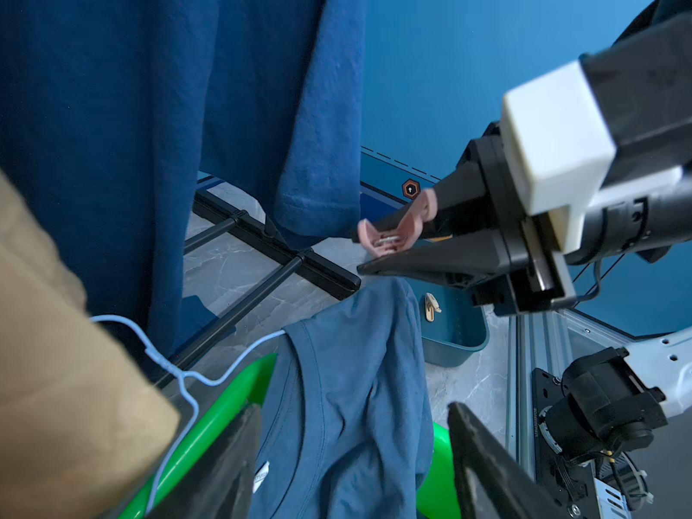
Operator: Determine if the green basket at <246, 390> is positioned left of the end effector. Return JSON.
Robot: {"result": true}
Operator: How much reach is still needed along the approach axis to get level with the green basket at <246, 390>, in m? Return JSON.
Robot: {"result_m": 0.131}
